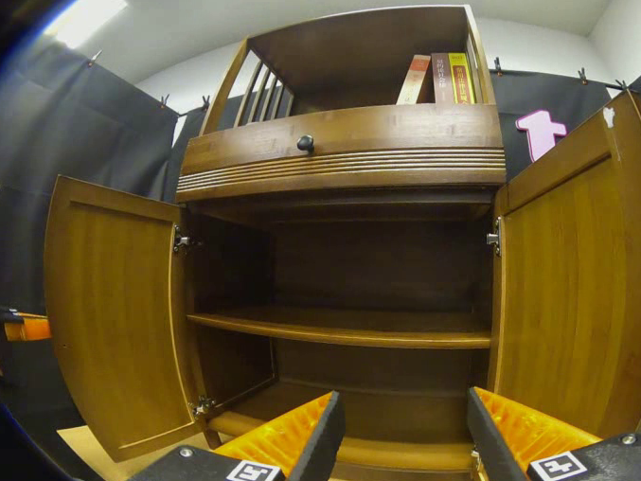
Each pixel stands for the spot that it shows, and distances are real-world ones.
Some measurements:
- Can you estimate how far the spot at <258, 331> is from the spot at <491, 115>?
- About 52.2cm.
- Determine the distance from the spot at <350, 42> to the spot at <622, 367>.
- About 95.4cm.
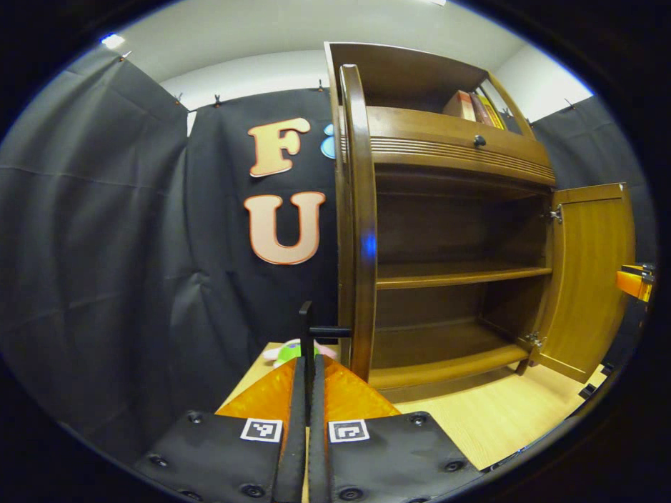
- Can you estimate how far the spot at <266, 198> is from the spot at <244, 294>?
- About 51.0cm.
- Determine the distance from the spot at <286, 367> to the spot at <277, 297>.
- About 93.6cm.
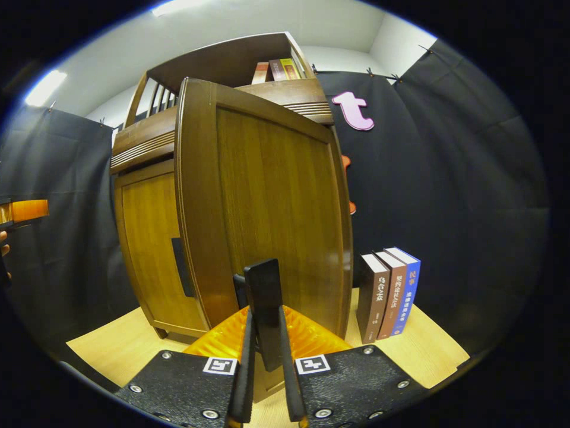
- Can you estimate how far the spot at <268, 288> is from the spot at <215, 138>?
- About 15.2cm.
- Determine the distance from the spot at <222, 242> to the spot at <361, 206>.
- About 82.1cm.
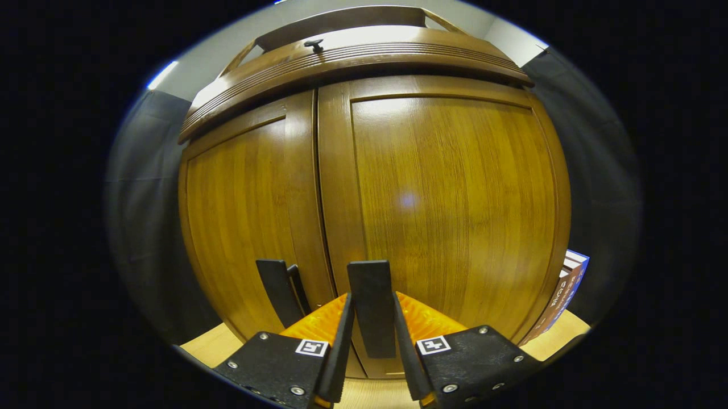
- Can you estimate how far the spot at <466, 290> is from the spot at <234, 177>?
- About 28.4cm.
- Determine the distance from the spot at <259, 139> to the spot at <325, 120>.
- About 7.9cm.
